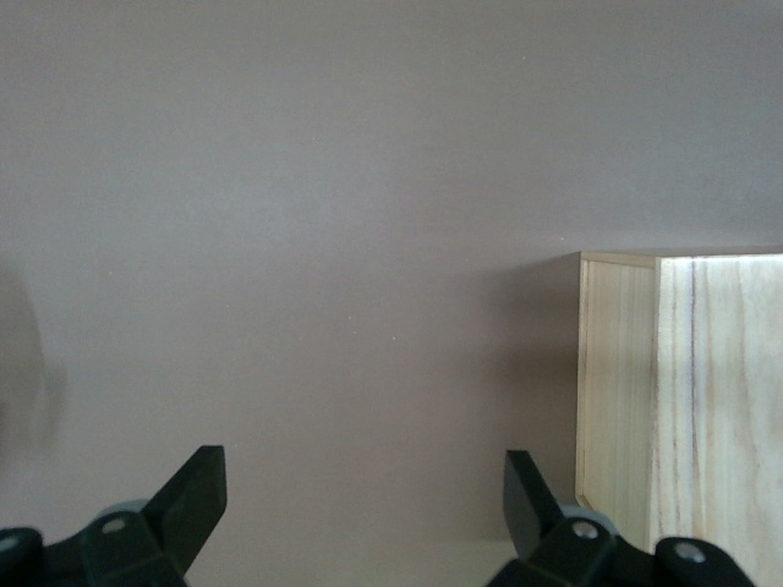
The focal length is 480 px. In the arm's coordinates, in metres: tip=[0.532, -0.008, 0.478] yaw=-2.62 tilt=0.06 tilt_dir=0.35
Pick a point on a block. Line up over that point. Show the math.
Block: at (680, 409)
Where the gripper would land: (409, 316)
Error right in the image ≈ 0.253 m
Error up in the image ≈ -0.063 m
Image right, in the arm's axes = (cos(yaw), sin(yaw)) = (cos(-2.62), sin(-2.62)) = (-0.867, -0.498)
Image up, in the arm's axes = (-sin(yaw), cos(yaw)) = (0.498, -0.867)
Move = error right × image right + error up × image up = 0.253 × (-0.867, -0.498) + (-0.063) × (0.498, -0.867) = (-0.251, -0.071) m
Goal = tip + move = (0.532, -0.008) + (-0.251, -0.071) = (0.281, -0.079) m
Length of the move = √((-0.251)² + (-0.071)²) = 0.261 m
Lined up before the move (within 0.02 m)? 0.261 ≥ 0.02, so no
